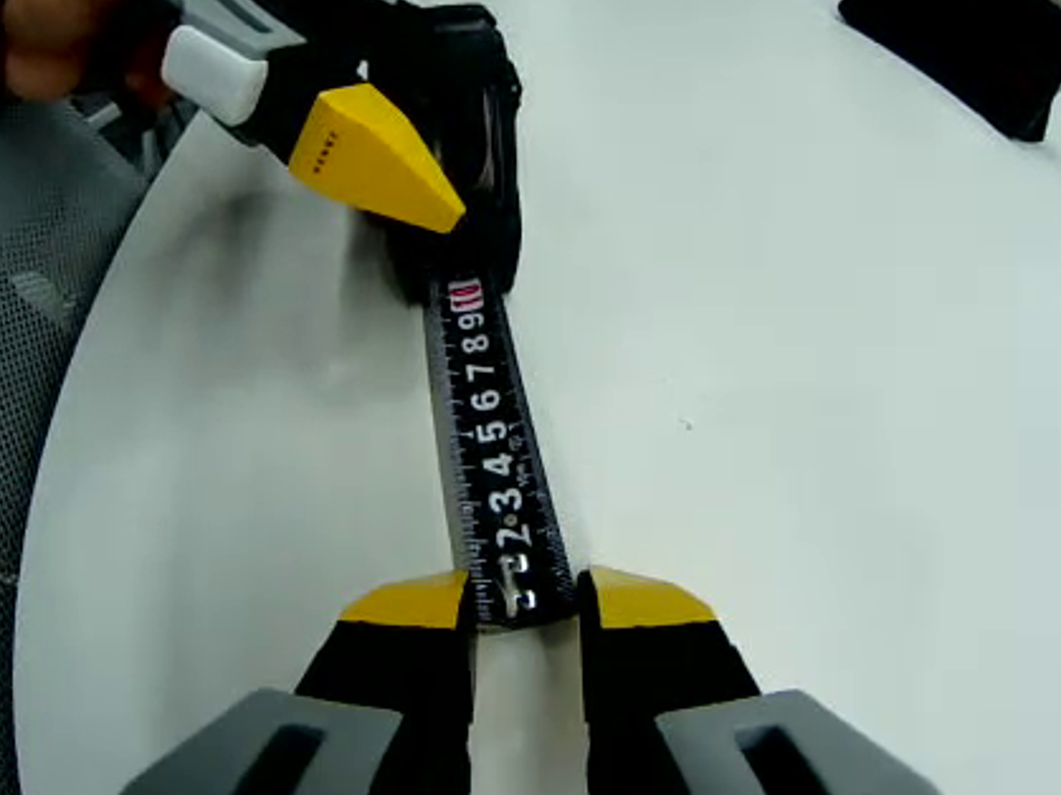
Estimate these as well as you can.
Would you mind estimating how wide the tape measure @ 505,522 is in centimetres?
2.4 centimeters

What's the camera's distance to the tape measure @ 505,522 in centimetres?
12.2 centimeters

